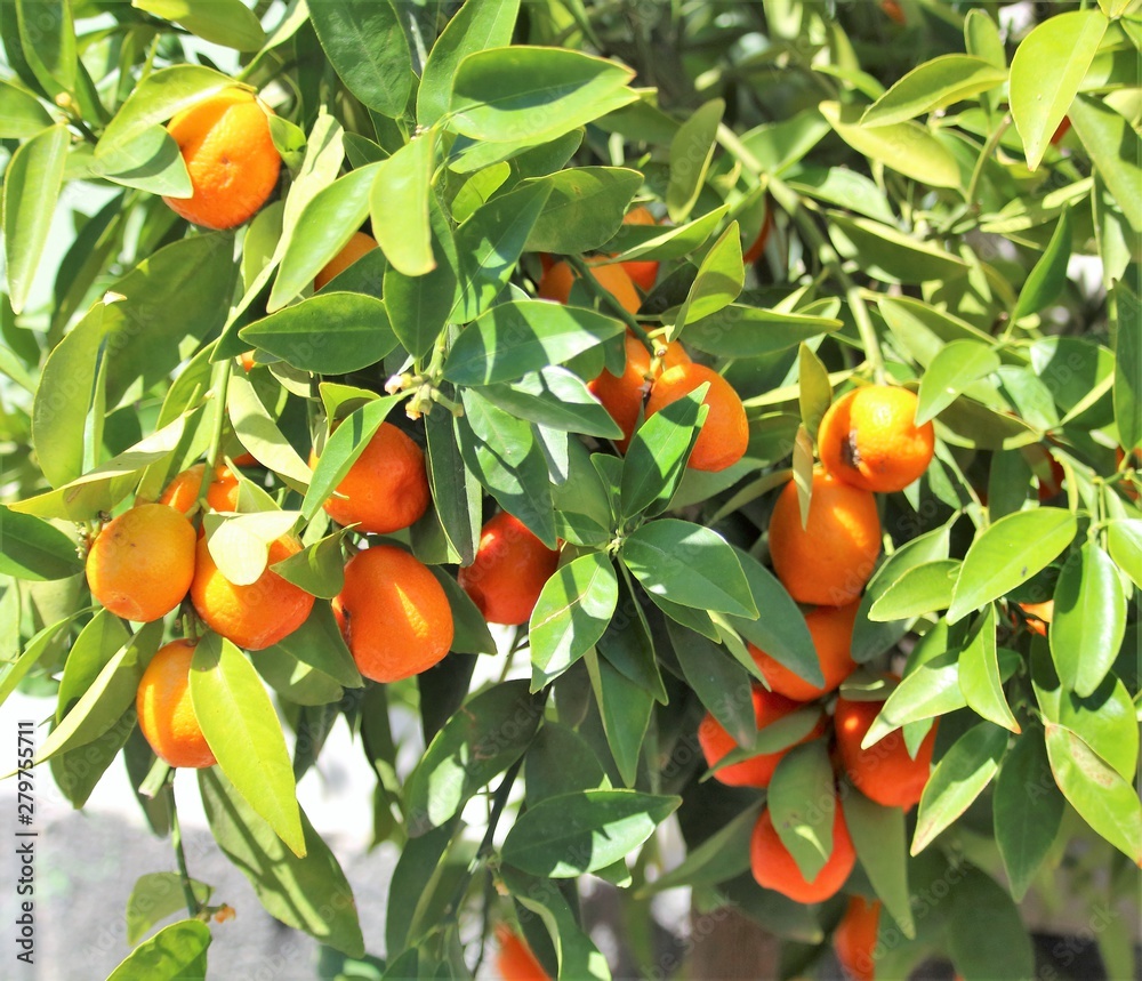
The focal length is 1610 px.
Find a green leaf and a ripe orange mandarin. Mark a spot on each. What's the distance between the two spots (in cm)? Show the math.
Green leaf: at (246, 734), depth ≈ 44.3 cm
Ripe orange mandarin: at (225, 159), depth ≈ 47.9 cm
Offset across the image ≈ 16.7 cm
Depth offset = 47.9 - 44.3 = 3.6 cm
Straight-line distance = sqrt(offset across the image^2 + depth offset^2) = sqrt(16.7^2 + 3.6^2) = 17.1 cm
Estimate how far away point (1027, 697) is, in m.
0.525
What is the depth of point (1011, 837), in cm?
50.5
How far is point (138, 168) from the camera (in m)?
0.469
